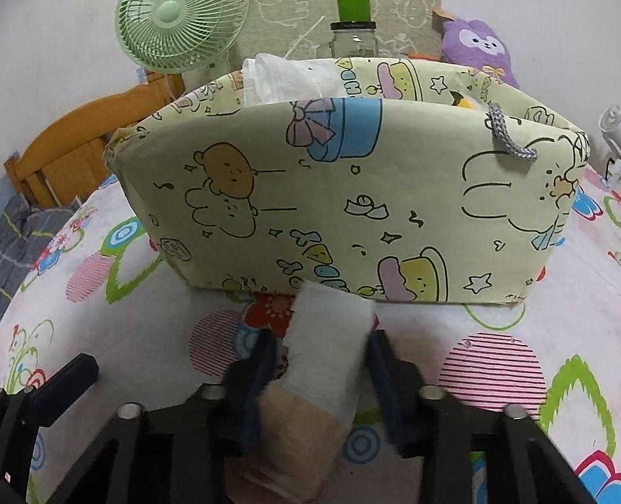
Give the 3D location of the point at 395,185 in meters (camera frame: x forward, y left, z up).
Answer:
(0.088, -0.027, 0.021)

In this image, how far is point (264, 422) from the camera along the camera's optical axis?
0.08m

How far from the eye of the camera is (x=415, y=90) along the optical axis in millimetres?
181

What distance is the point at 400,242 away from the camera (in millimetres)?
105

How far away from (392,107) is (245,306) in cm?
11.9

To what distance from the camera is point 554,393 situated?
8.5 cm

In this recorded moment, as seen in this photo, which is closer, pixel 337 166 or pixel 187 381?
pixel 337 166

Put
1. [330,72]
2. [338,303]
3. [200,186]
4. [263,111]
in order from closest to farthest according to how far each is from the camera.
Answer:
[263,111], [200,186], [338,303], [330,72]

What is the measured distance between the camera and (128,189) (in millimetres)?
104

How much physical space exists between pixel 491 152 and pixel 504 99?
3.47 inches

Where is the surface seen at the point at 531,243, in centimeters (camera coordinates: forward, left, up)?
(8.9, -8.7, 0.5)

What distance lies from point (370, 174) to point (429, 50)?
0.56 meters

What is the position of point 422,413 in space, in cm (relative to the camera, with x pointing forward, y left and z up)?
(6.8, -3.2, -4.6)

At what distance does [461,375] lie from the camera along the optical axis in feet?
0.34

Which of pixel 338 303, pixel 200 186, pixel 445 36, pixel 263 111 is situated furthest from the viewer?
pixel 445 36

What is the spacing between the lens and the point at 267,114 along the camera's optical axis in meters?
0.08

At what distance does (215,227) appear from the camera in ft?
0.38

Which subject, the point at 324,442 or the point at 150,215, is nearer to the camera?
the point at 324,442

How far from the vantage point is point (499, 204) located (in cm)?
8.2

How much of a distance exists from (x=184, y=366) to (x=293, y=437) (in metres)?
0.07

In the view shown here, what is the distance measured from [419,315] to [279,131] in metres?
0.10

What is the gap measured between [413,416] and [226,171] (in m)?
0.10

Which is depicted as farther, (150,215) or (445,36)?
(445,36)
